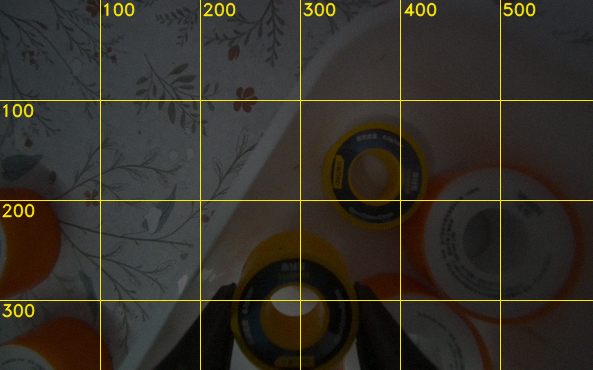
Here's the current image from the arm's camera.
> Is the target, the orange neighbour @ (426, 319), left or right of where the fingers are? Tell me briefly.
Right, judging by the image.
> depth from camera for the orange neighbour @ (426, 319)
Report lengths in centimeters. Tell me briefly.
Close to 10.4 cm.
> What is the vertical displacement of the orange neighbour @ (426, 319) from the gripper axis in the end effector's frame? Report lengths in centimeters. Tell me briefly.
Looks like 1.7 cm down.
